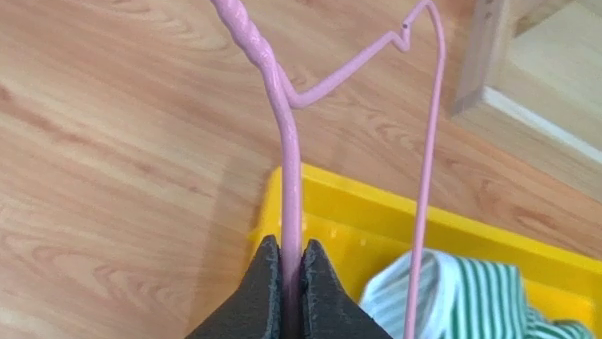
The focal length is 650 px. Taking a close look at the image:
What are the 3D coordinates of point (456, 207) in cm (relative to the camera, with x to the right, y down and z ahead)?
(13.9, 3.4, 58.3)

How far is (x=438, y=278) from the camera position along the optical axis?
17.53 inches

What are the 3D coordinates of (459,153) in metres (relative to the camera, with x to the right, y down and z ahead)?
(0.146, -0.015, 0.602)

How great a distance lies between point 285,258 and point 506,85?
0.561 metres

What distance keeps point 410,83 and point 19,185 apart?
0.347 metres

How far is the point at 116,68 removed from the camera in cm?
49.1

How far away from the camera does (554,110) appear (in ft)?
2.170

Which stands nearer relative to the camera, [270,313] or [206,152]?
[270,313]

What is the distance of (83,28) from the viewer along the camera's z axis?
0.489 m

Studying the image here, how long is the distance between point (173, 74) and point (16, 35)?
116 mm

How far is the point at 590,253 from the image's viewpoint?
0.633m

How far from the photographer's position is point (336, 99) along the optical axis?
1.847 feet

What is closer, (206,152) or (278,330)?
(278,330)

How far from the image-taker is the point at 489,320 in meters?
0.448

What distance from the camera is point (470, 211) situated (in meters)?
0.588

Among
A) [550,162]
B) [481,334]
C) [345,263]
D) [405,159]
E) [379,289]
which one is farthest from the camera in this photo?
[550,162]

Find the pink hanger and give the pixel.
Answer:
[291, 170]

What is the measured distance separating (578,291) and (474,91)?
206 millimetres
